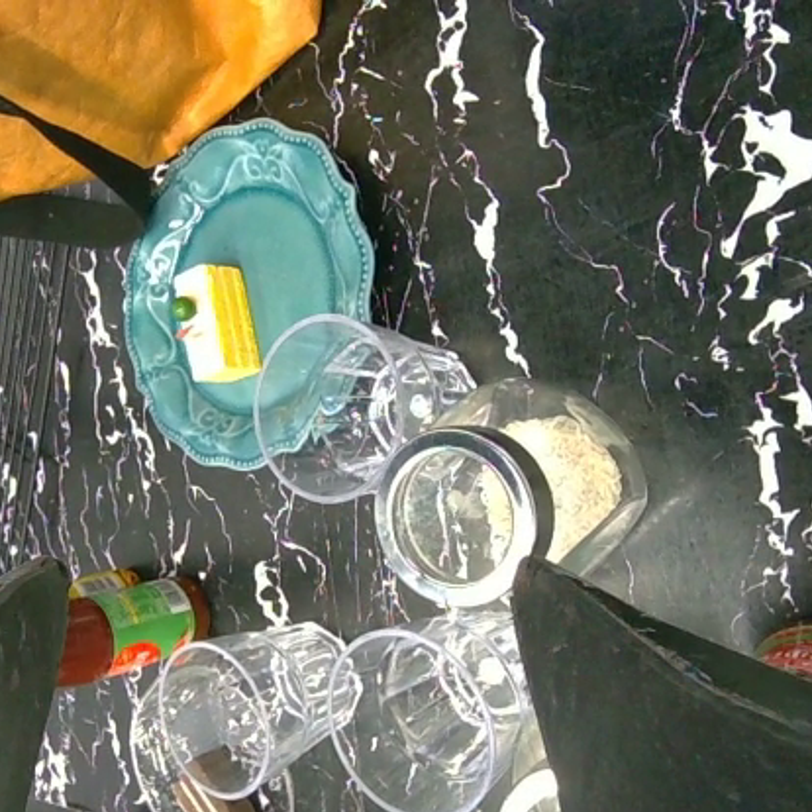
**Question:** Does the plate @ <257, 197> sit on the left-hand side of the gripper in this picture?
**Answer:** Yes

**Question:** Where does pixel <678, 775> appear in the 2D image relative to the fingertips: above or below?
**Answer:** Below

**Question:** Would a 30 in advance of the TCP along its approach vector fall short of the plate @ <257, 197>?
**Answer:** No

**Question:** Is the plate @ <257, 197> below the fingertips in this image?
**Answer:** No

